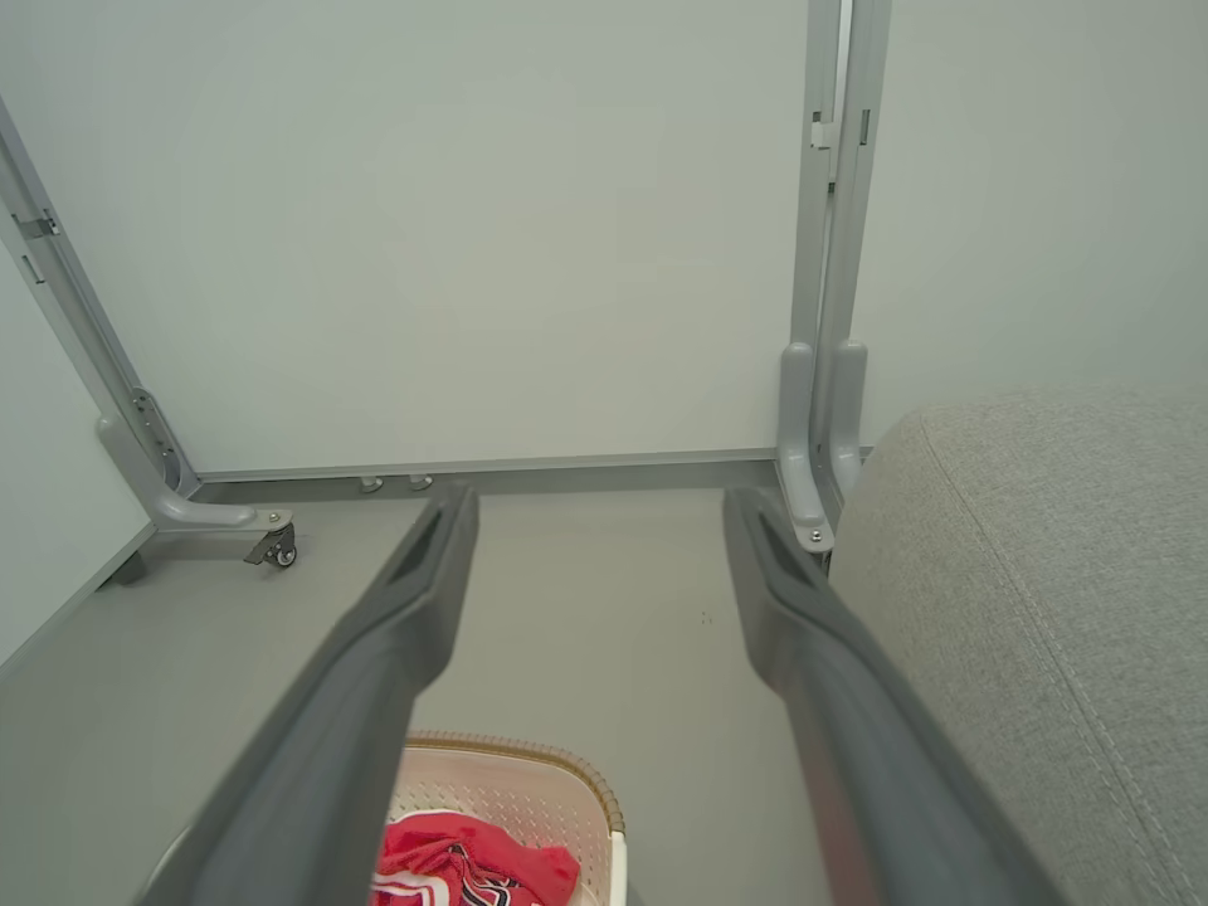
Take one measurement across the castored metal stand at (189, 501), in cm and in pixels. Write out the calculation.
True size ≈ 27.9 cm
Edges: (112, 459), (294, 559)
Apparent size = √((294 - 112)² + (559 - 459)²) = 208 px
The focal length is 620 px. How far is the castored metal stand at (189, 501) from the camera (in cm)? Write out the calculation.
Depth = focal length × true size / apparent size = 620 × 27.9 / 208 = 83.2 cm
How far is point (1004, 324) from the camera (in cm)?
74.7
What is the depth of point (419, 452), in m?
0.950
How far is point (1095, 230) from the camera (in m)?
0.679
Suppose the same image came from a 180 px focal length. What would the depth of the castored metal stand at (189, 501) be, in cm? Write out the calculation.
Depth = focal length × true size / apparent size = 180 × 27.9 / 208 = 24.1 cm
